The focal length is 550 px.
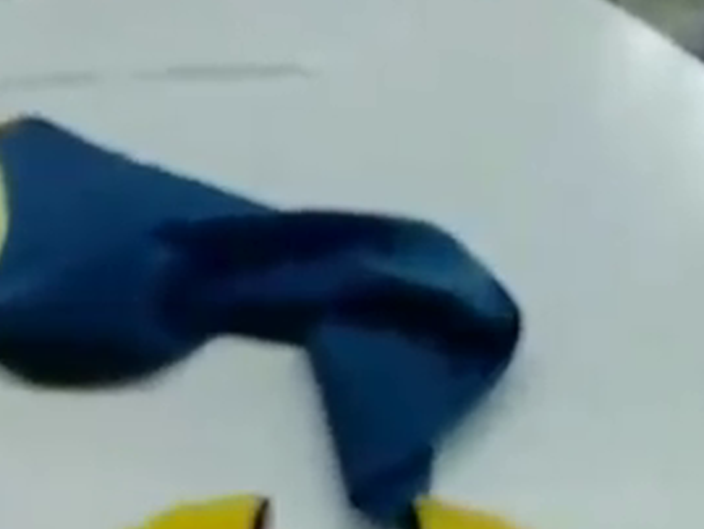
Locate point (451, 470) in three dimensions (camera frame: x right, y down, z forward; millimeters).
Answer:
(30, 61, 155)

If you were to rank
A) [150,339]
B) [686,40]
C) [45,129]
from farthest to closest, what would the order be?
[686,40], [45,129], [150,339]

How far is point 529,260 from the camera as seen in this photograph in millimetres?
235

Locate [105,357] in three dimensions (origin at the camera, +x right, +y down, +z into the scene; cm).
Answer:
(-8.5, 3.3, 17.5)

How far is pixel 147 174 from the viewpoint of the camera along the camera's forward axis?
0.278 m

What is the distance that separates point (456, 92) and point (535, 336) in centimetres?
24.1

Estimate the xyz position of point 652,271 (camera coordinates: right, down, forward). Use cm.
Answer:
(14.0, 0.4, 23.0)

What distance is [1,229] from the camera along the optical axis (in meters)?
0.233

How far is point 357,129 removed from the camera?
33.2 centimetres

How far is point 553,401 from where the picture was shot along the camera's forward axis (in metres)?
0.175

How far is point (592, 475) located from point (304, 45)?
42.9 centimetres

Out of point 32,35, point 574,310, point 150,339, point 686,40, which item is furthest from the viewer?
point 686,40

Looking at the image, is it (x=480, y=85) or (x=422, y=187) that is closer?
(x=422, y=187)

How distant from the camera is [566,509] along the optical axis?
5.64 inches

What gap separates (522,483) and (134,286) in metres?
0.142

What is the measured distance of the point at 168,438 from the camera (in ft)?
0.524

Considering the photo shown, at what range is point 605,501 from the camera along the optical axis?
0.144 metres

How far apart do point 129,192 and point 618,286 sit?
23.8 cm

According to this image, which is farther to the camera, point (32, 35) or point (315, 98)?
point (32, 35)

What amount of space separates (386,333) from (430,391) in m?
0.026

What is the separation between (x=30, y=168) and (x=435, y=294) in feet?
0.805

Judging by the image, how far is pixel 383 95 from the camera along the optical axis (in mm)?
378

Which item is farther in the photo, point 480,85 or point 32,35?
point 32,35
